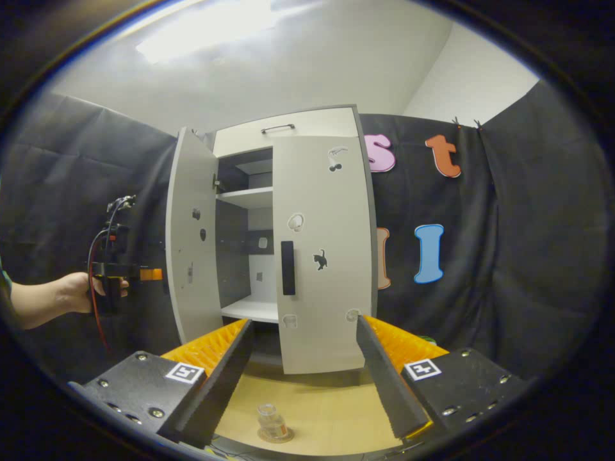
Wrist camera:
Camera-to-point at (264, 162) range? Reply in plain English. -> About 748 millimeters from the camera.
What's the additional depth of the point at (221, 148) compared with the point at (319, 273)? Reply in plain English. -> 115 millimeters.
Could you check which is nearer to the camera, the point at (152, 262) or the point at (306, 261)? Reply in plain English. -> That would be the point at (306, 261).
